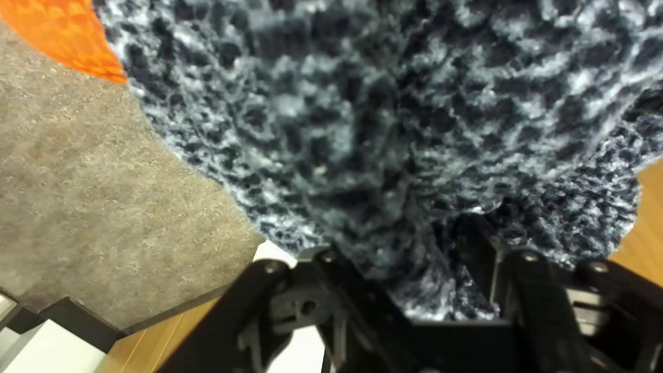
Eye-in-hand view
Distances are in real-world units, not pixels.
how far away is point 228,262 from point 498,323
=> 192.7 centimetres.
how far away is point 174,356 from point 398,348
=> 4.9 centimetres.
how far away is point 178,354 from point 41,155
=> 200.3 centimetres.
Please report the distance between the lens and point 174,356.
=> 8.3 centimetres.
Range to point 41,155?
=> 165.3 centimetres.
